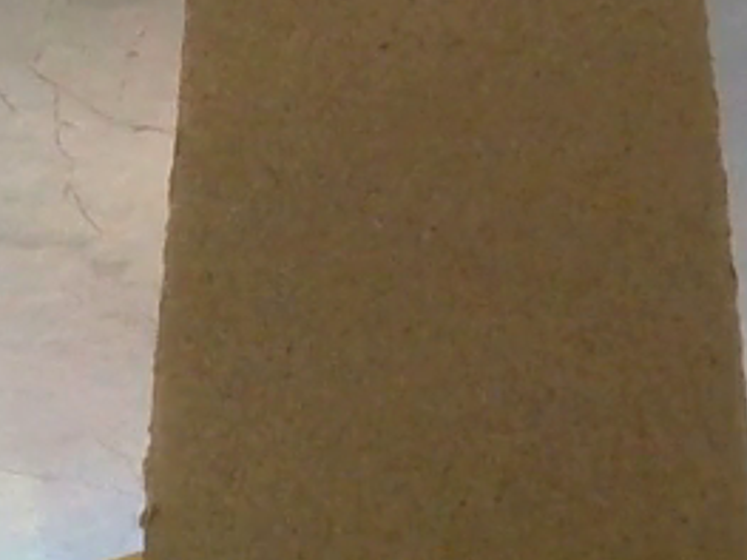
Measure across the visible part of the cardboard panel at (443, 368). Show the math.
Real size ≈ 3.9 cm
Edges: (157, 368), (742, 368)
Size in pixels = 742 - 157 = 585 px
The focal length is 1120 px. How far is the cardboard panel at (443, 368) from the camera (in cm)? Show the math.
Depth = focal length × real size / size in pixels = 1120 × 3.9 / 585 = 7.5 cm
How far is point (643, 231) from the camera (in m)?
0.076
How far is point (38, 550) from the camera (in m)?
0.277
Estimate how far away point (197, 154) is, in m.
0.079
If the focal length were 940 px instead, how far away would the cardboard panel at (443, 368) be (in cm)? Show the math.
Depth = focal length × real size / size in pixels = 940 × 3.9 / 585 = 6.3 cm
